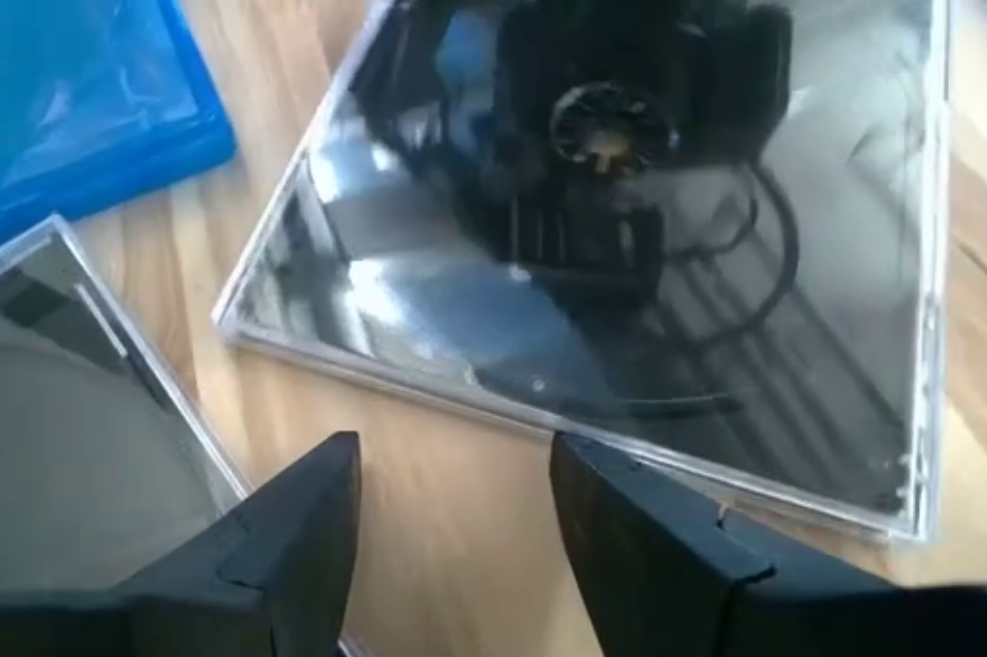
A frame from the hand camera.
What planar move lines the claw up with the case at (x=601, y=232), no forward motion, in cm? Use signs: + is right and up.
3.1, 3.2
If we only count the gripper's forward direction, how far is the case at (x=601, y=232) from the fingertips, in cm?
3.6
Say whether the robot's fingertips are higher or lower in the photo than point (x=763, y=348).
lower
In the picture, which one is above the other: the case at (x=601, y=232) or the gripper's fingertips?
the case at (x=601, y=232)
